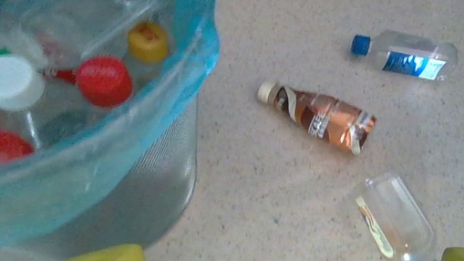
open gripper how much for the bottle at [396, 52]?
That'd be about 2 in.

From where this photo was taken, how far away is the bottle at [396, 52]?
It's roughly 21 in from the lens.

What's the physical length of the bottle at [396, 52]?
It's about 6 in long.

